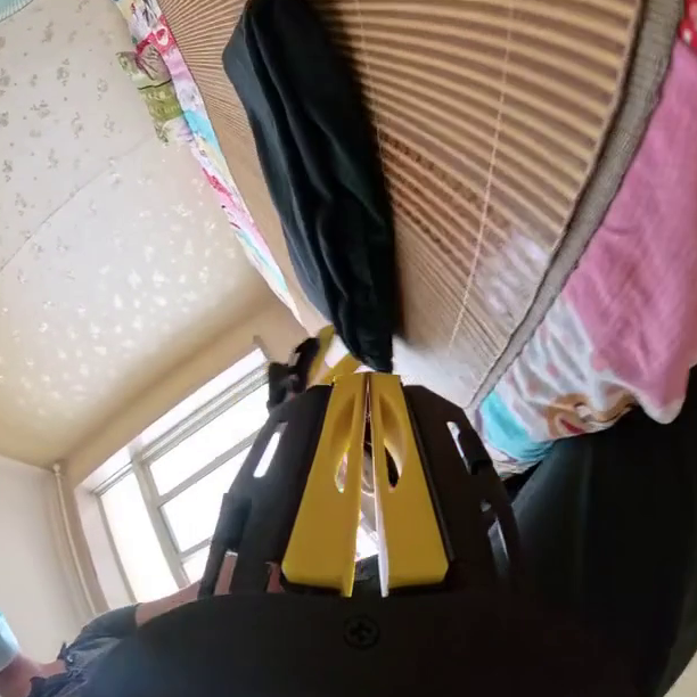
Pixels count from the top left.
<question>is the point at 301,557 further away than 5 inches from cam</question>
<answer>No.</answer>
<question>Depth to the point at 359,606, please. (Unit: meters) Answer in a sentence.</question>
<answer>The camera is separated from the point at 359,606 by 0.043 meters.</answer>
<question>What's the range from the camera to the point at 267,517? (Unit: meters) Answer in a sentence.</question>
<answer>The camera is separated from the point at 267,517 by 0.065 meters.</answer>
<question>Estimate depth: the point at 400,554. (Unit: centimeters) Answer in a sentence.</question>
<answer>Measured from the camera, the point at 400,554 is 5.8 centimeters away.</answer>
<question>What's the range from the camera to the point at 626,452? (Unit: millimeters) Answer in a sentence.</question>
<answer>From the lens, the point at 626,452 is about 110 millimeters away.</answer>
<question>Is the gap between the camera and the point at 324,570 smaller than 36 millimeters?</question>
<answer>No.</answer>
